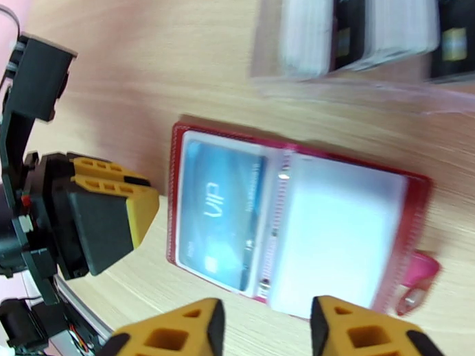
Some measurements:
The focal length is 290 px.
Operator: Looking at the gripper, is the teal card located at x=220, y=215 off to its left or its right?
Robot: Left
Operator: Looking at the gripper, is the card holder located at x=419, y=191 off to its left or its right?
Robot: Right
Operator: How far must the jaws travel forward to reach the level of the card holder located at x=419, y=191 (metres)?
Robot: 0.049 metres
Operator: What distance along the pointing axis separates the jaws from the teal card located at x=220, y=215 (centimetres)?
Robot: 8.1 centimetres
